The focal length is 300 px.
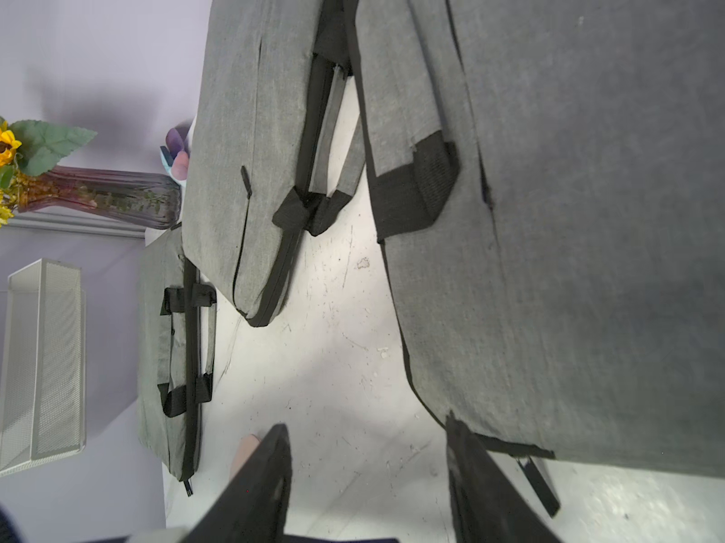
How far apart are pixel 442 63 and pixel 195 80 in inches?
22.18

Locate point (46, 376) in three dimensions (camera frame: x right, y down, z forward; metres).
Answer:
(-0.542, 0.169, 0.527)

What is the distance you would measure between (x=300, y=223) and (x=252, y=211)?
0.077 meters

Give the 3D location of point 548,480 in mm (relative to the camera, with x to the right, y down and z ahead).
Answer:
(100, 105, 164)

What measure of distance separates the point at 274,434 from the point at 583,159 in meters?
0.147

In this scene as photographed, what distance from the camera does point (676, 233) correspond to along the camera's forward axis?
103 millimetres

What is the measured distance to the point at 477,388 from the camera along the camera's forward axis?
153 millimetres

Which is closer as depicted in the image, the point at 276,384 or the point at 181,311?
the point at 276,384

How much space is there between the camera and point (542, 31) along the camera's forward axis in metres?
0.132

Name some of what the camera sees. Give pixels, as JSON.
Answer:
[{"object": "mouse", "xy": [246, 451]}]

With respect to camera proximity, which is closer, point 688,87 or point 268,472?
point 268,472

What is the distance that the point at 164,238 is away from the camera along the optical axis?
0.576 metres

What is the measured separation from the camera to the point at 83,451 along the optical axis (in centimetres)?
62.3

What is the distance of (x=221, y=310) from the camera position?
468 mm

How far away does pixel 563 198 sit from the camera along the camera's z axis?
126 millimetres

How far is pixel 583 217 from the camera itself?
121 millimetres

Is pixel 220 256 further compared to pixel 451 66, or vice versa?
pixel 220 256

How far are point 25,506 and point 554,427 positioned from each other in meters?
0.872
